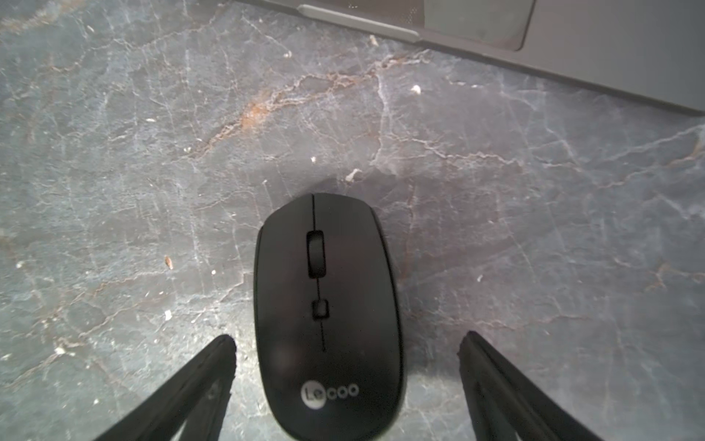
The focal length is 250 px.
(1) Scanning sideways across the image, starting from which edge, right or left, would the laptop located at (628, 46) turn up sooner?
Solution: Right
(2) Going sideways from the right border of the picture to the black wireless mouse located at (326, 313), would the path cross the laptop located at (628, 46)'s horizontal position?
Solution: Yes
